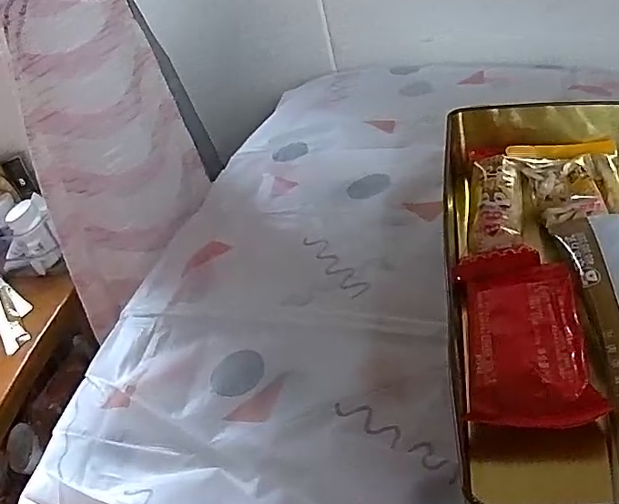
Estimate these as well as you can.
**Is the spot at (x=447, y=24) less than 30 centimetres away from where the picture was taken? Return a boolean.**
False

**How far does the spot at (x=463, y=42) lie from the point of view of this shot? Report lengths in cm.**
Around 54.8 centimetres.

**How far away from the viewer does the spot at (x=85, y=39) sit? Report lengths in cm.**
Around 45.3 centimetres.

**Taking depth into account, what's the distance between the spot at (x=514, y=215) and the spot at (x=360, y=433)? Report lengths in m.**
Around 0.162 metres.

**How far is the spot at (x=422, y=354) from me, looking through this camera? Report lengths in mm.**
Around 279 millimetres.

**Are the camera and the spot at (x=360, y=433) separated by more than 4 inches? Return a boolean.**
True

